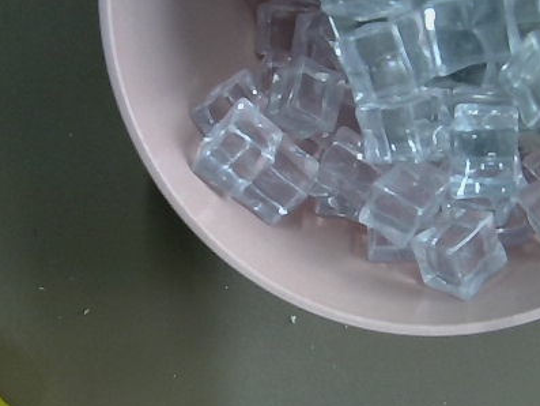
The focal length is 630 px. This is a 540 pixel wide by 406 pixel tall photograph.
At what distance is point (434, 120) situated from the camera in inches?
7.94

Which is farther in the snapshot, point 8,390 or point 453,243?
point 8,390

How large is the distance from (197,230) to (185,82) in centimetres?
6.8

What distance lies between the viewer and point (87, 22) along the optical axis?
0.285 metres

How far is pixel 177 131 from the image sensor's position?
22.3 centimetres

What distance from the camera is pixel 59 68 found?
288 mm

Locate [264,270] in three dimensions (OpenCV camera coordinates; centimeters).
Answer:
(-0.2, 2.2, 20.4)

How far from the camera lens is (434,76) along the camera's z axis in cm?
19.8

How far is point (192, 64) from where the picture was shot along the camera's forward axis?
242 millimetres

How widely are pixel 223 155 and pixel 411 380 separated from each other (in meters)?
0.158

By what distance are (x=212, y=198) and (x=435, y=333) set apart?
0.289 ft

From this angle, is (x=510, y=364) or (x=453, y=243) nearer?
(x=453, y=243)

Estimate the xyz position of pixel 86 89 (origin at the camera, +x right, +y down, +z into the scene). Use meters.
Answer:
(-0.083, -0.052, 0.289)

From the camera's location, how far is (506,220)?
22.0 cm

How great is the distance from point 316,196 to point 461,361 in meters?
0.124

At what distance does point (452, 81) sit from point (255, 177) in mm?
75

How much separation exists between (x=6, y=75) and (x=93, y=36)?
0.145 ft

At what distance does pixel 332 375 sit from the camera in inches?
12.01

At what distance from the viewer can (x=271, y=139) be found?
0.226 m

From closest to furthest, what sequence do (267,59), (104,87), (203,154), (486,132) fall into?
(486,132) < (203,154) < (267,59) < (104,87)

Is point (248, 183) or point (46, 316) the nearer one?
point (248, 183)

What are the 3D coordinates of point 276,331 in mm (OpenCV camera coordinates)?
(3, 62, 303)

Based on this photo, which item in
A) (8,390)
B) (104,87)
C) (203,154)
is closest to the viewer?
(203,154)
